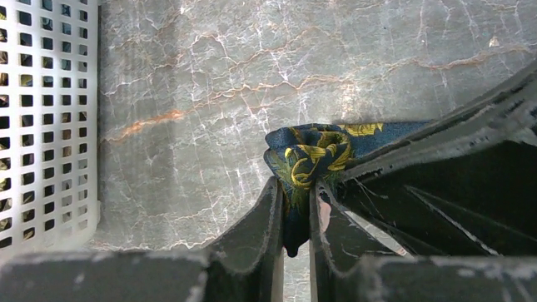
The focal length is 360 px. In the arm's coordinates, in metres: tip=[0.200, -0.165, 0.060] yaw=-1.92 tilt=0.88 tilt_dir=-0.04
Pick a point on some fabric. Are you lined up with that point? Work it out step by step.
Fabric: pixel (312, 150)
Spot straight below the gripper: (329, 169)
Gap right in the picture ~ 0.012 m (measured parallel to the ground, though from here the point appears left of the landing spot)
Gap up in the picture ~ 0.016 m
Picture right, in the arm's axes = (cos(yaw), sin(yaw)) = (cos(-1.92), sin(-1.92)) = (-0.342, -0.940)
Picture up, in the arm's axes = (-sin(yaw), cos(yaw)) = (0.940, -0.342)
Move = gap right * picture right + gap up * picture up = 0.012 * (-0.342, -0.940) + 0.016 * (0.940, -0.342) = (0.011, -0.017) m
Goal = tip + move = (0.200, -0.165) + (0.011, -0.017) = (0.211, -0.182) m
Distance to move = sqrt(0.011**2 + (-0.017)**2) = 0.02025 m
Lined up (within 0.02 m)? 0.02025 >= 0.02, so no
